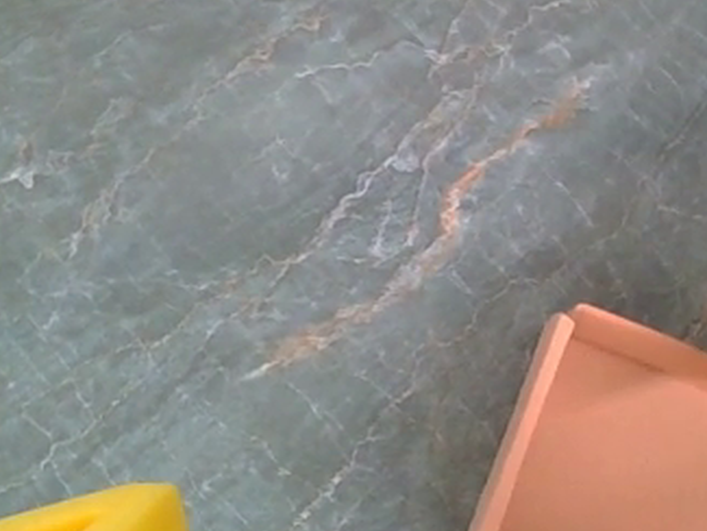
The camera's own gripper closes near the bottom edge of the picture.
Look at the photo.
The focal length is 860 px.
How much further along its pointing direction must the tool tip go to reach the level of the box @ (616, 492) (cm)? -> 17.4cm.
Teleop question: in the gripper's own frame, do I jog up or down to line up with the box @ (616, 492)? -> Down.
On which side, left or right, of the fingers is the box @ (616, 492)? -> Right.
